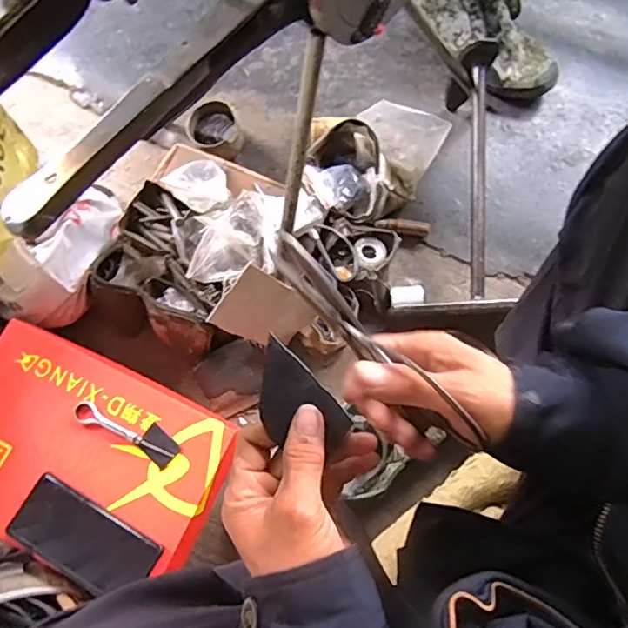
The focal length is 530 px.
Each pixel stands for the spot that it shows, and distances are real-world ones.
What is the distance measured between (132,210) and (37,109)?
31.1cm

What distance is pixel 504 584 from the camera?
0.964 feet

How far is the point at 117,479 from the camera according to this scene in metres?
0.593

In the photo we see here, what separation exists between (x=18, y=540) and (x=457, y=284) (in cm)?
64.8

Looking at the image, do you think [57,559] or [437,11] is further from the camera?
[437,11]

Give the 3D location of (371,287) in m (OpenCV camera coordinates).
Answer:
(0.079, -0.036, 0.718)

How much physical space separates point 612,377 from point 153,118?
0.341m

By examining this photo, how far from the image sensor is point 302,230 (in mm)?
733

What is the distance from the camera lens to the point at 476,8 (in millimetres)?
789

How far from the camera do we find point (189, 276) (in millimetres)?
653

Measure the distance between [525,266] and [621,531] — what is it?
1.844 feet

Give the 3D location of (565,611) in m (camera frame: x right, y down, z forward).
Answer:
(0.140, 0.166, 0.294)

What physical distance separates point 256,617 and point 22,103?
2.841 feet

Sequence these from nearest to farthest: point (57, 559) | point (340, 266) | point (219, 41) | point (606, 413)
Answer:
point (606, 413), point (219, 41), point (57, 559), point (340, 266)

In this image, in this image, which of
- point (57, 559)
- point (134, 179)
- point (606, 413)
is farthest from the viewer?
point (134, 179)

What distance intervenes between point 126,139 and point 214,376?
410 mm

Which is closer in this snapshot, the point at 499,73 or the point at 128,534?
the point at 128,534

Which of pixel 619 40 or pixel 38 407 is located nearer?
pixel 38 407

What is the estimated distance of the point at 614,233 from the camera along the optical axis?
399mm

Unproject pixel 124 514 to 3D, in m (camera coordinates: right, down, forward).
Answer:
(-0.208, 0.220, 0.581)

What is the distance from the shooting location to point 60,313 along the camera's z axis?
0.694 meters

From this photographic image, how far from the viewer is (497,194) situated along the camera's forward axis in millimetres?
831

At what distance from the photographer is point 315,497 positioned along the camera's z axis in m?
0.297
